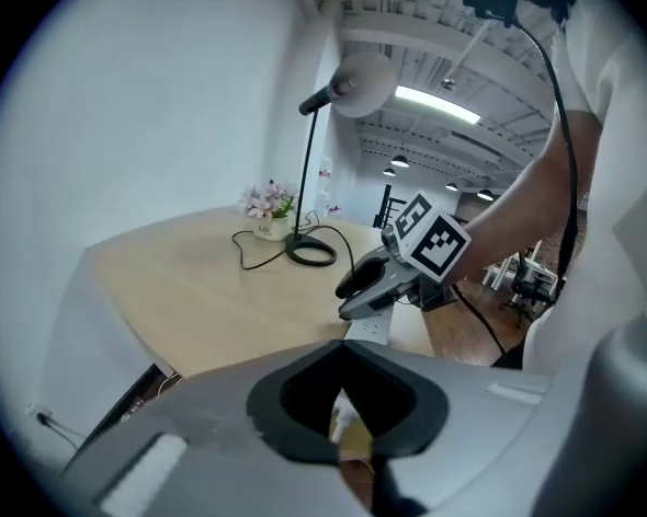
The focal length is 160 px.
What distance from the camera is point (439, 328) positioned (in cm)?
124.6

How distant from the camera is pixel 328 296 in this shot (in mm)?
324

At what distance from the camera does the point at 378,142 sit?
367.8 cm

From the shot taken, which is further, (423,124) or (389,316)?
(423,124)

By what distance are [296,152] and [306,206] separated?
52.2cm

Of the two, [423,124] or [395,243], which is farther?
[423,124]

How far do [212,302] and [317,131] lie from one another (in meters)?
1.594

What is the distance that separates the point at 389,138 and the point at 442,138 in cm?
123.2

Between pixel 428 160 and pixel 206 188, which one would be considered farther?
pixel 428 160

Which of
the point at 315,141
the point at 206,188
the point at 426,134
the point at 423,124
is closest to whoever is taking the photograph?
the point at 206,188

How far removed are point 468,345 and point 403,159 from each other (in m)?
3.688

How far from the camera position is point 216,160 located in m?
0.739

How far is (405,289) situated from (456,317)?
6.058 feet

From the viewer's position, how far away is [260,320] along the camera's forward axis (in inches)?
9.59

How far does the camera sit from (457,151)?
281.9cm

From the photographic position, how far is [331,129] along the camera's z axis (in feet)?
7.226

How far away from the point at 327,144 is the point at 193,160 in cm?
220.4

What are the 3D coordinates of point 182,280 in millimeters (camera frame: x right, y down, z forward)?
(-287, 47, 283)

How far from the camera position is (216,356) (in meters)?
0.174

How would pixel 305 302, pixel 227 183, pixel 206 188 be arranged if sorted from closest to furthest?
pixel 305 302 → pixel 206 188 → pixel 227 183

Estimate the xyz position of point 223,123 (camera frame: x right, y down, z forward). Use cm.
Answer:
(-55.0, -72.0, 66.5)

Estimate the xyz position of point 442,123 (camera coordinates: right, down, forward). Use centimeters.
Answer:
(209.7, -242.7, 202.1)

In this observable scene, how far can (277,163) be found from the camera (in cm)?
120.7
